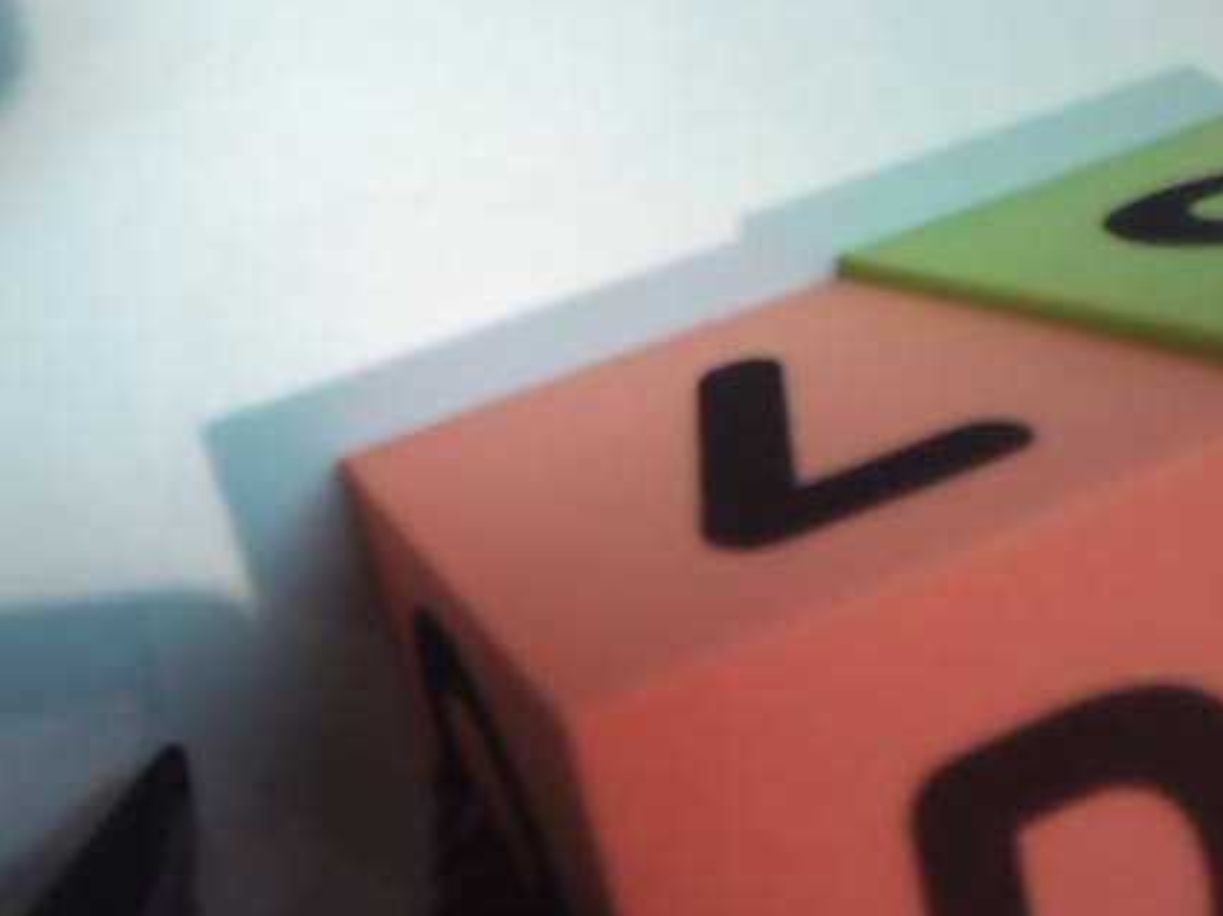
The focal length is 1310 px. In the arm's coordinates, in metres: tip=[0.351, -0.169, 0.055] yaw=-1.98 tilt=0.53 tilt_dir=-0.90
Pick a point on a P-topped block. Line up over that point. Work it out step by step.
P-topped block: pixel (882, 627)
Where the gripper would land: (271, 701)
Offset right in the image ≈ 0.026 m
Offset up in the image ≈ 0.021 m
Image right, in the arm's axes = (cos(yaw), sin(yaw)) = (cos(-1.98), sin(-1.98)) = (-0.398, -0.917)
Image up, in the arm's axes = (-sin(yaw), cos(yaw)) = (0.917, -0.398)
Move = offset right · image right + offset up · image up = 0.026 · (-0.398, -0.917) + 0.021 · (0.917, -0.398) = (0.009, -0.032) m
New position = tip + move = (0.351, -0.169) + (0.009, -0.032) = (0.360, -0.201) m
Distance to move = √(0.009² + (-0.032)²) = 0.033 m
Lined up already (within 0.02 m)? 0.033 ≥ 0.02, so no
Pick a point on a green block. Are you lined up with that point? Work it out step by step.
Green block: pixel (1198, 242)
Where the gripper would land: (271, 701)
Offset right in the image ≈ 0.066 m
Offset up in the image ≈ 0.042 m
Image right, in the arm's axes = (cos(yaw), sin(yaw)) = (cos(-1.98), sin(-1.98)) = (-0.398, -0.917)
Image up, in the arm's axes = (-sin(yaw), cos(yaw)) = (0.917, -0.398)
Move = offset right · image right + offset up · image up = 0.066 · (-0.398, -0.917) + 0.042 · (0.917, -0.398) = (0.012, -0.077) m
New position = tip + move = (0.351, -0.169) + (0.012, -0.077) = (0.363, -0.246) m
Distance to move = √(0.012² + (-0.077)²) = 0.078 m
Lined up (within 0.02 m)? 0.078 ≥ 0.02, so no
